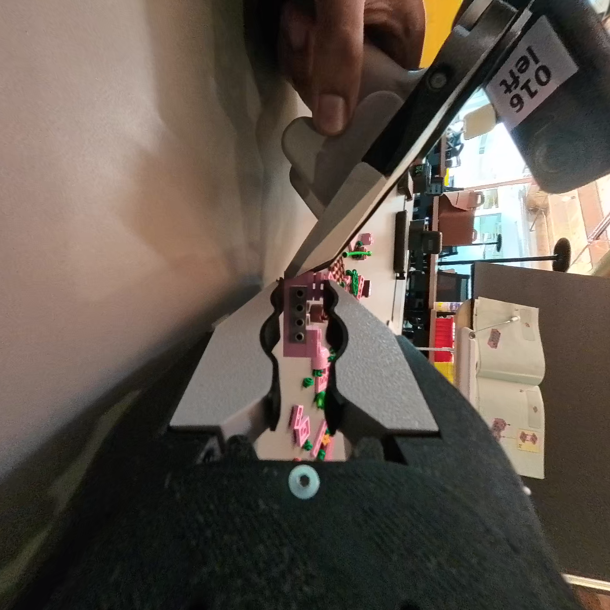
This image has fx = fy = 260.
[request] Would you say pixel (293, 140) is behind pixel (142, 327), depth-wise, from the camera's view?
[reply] Yep
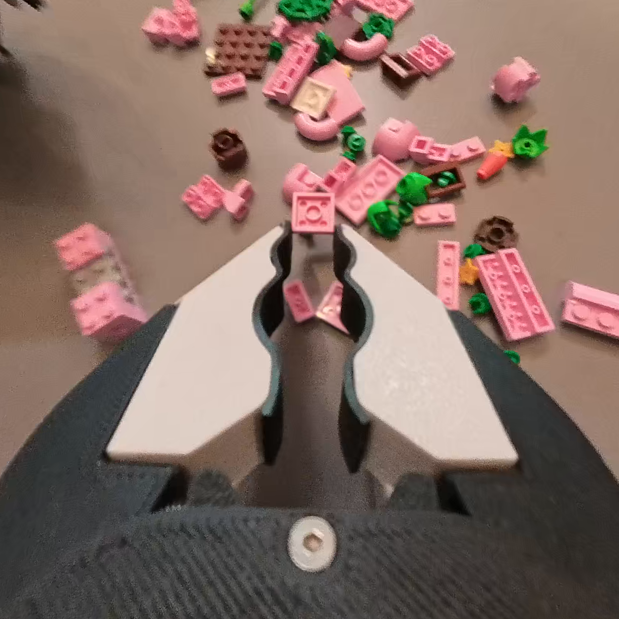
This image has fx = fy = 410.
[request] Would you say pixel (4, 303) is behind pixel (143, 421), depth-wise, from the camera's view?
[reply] Yep
